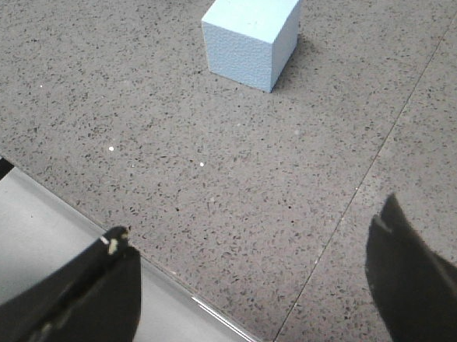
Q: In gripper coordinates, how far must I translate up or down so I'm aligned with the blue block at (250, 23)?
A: 5.6 cm up
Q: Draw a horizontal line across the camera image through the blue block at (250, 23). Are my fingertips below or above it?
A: below
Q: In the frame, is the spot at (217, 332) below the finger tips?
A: yes
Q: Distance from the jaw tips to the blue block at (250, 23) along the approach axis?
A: 20.0 cm
